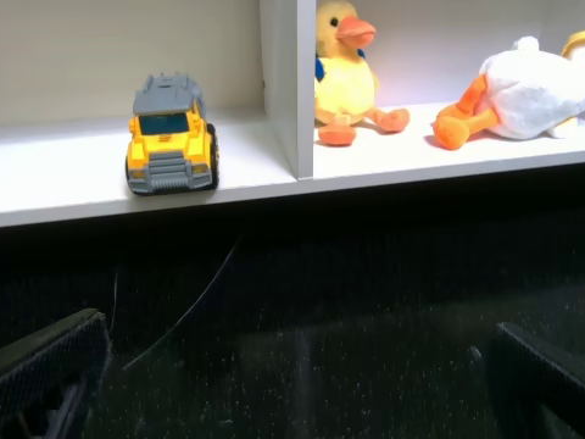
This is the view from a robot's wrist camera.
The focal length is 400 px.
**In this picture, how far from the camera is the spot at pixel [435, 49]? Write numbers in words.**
Forty-three centimetres.

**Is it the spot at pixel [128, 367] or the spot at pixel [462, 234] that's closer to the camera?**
The spot at pixel [128, 367].

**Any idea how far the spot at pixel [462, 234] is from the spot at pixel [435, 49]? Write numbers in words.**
Twenty centimetres.

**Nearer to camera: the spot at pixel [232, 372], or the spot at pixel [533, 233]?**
The spot at pixel [232, 372].

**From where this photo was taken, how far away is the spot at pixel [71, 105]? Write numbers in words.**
Forty-one centimetres.

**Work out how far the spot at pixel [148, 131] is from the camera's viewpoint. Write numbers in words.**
Twenty-seven centimetres.

